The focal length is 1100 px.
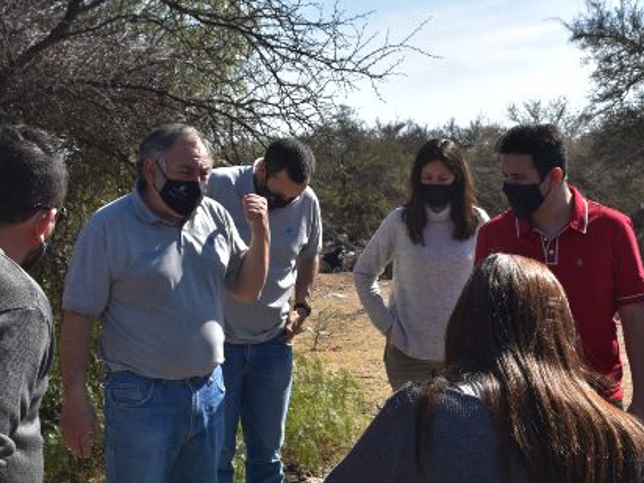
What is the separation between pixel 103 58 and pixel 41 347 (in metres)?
4.55

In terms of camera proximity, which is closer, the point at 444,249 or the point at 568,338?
the point at 568,338

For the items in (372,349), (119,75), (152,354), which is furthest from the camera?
(372,349)

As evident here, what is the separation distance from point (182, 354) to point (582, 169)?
2108 centimetres

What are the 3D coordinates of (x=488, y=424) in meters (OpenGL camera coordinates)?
(0.31, -0.35, -2.06)

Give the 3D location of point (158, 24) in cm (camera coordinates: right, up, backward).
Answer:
(-106, 141, -715)

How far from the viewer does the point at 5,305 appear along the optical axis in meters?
2.28

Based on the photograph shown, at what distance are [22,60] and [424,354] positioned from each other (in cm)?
305

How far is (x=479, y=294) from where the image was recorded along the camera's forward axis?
2.24 m

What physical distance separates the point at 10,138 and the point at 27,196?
0.14 m

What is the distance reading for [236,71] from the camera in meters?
7.47

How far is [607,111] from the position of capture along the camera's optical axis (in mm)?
23552

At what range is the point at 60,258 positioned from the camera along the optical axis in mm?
6806

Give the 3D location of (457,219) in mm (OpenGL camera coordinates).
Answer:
(600, 97, -4843)

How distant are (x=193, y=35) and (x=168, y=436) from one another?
4.16 meters

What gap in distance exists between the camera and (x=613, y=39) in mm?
23087

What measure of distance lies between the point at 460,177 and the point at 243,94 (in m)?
2.83

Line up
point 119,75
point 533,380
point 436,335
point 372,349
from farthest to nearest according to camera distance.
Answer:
1. point 372,349
2. point 119,75
3. point 436,335
4. point 533,380

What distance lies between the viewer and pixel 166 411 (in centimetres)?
387

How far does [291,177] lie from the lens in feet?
16.1

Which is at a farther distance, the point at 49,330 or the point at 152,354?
the point at 152,354

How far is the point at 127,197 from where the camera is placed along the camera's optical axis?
396cm

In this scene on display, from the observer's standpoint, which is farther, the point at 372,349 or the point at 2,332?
the point at 372,349
